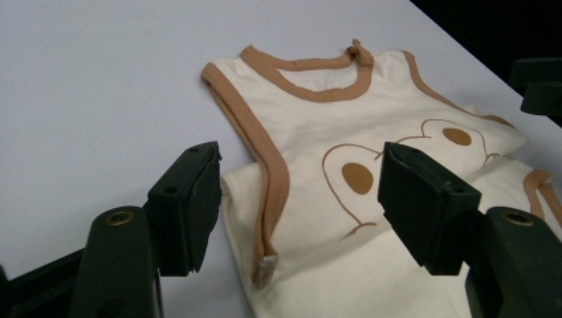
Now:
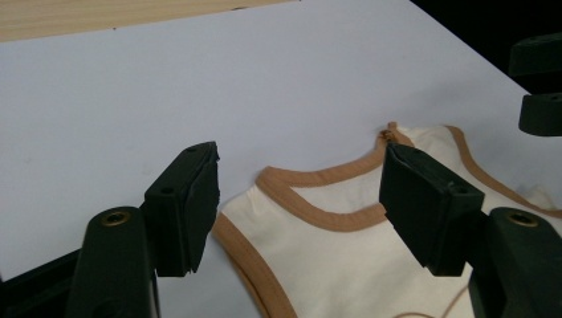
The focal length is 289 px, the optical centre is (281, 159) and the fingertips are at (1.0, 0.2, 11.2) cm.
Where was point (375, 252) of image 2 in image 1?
[334, 117]
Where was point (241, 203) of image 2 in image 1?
[228, 62]
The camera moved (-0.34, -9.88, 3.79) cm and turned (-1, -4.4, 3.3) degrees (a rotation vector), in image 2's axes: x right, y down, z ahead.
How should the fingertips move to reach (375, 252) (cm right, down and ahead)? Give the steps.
Same point in image 1: (334, 117)
Lens distortion: small
Corrected for the turn = (334, 117) rotated by (1, 4.4, -3.3) degrees = (355, 107)
Parallax in y = 107 - 252 = -145 px
Pixels from centre = 107 - 159 = -52 px
Depth = (focal length × move down - pixels from centre × move ahead) / parallax = (289 × (-9.88) - (-52) × 3.79) / (-145) = (-2855.32 - (-197.08)) / (-145) = -2658.24 / (-145) = 18.3 cm
Right of the camera = (x - centre x) × depth / focal length = (375 - 281) × 18.3 / 289 = 6.0 cm
Down from the camera = (y - centre y) × depth / focal length = (252 - 159) × 18.3 / 289 = 5.9 cm
Offset = (right, down, depth) - fingertips = (6.0, 5.9, 18.3) - (1.0, 0.2, 11.2) = (5.0, 5.7, 7.1) cm
Is that point where the fingertips would close? no
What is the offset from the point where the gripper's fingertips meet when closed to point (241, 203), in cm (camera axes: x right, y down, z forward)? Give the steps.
Same point in image 1: (228, 62)
Lens distortion: small
Corrected for the turn = (228, 62) rotated by (1, 4.4, -3.3) degrees = (245, 60)
Parallax in y = 60 - 203 = -143 px
Pixels from centre = 60 - 159 = -99 px
Depth = (focal length × move down - pixels from centre × move ahead) / parallax = (289 × (-9.88) - (-99) × 3.79) / (-143) = (-2855.32 - (-375.21)) / (-143) = -2480.11 / (-143) = 17.3 cm
Right of the camera = (x - centre x) × depth / focal length = (241 - 281) × 17.3 / 289 = -2.4 cm
Down from the camera = (y - centre y) × depth / focal length = (203 - 159) × 17.3 / 289 = 2.6 cm
Offset = (right, down, depth) - fingertips = (-2.4, 2.6, 17.3) - (1.0, 0.2, 11.2) = (-3.4, 2.4, 6.1) cm
Is that point where the fingertips would close? no
